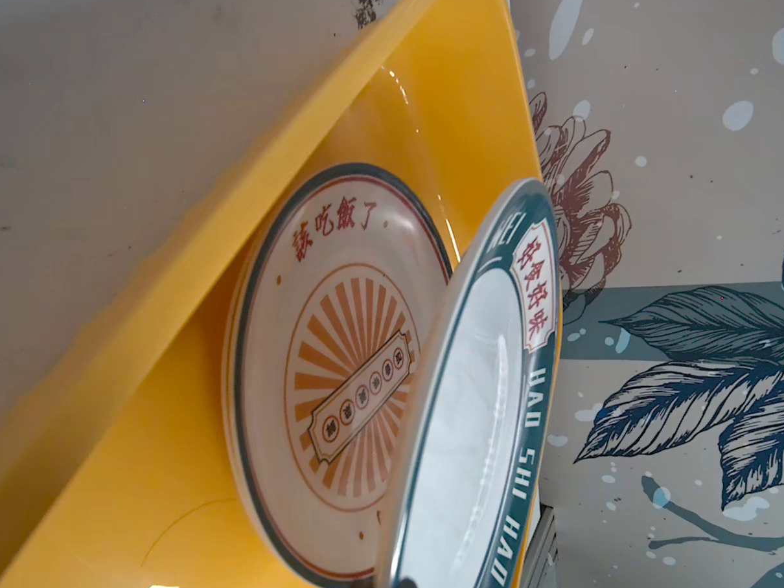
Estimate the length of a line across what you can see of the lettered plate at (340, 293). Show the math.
Actual span ≈ 15.5 cm
Edge pixels: (274, 549), (373, 167)
Span in pixels = √((373 - 274)² + (549 - 167)²) = 395 px
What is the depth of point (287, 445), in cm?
17.2
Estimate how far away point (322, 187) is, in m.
0.17
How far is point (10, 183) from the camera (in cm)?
11.3
